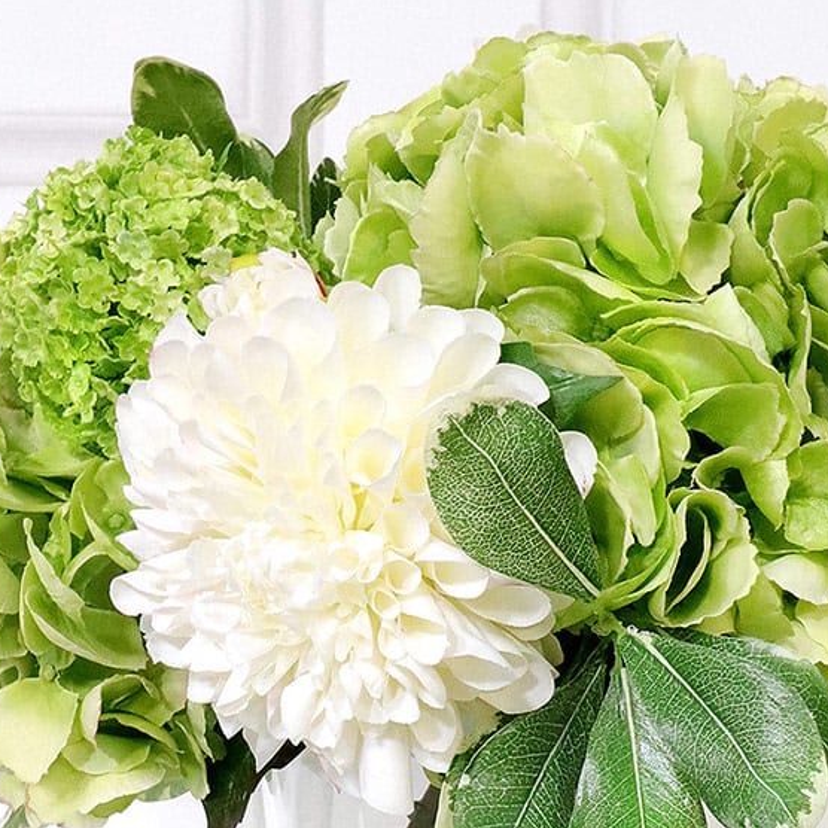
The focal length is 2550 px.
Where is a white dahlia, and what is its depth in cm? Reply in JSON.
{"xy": [325, 524], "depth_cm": 67.3}
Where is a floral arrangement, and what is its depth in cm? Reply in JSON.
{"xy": [490, 462], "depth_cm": 66.9}
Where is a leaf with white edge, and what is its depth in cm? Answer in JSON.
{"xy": [638, 824], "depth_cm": 68.4}
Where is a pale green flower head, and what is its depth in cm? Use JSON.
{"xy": [711, 332], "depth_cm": 69.5}
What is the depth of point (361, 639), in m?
0.674
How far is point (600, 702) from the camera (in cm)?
71.6
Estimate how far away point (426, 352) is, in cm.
68.3
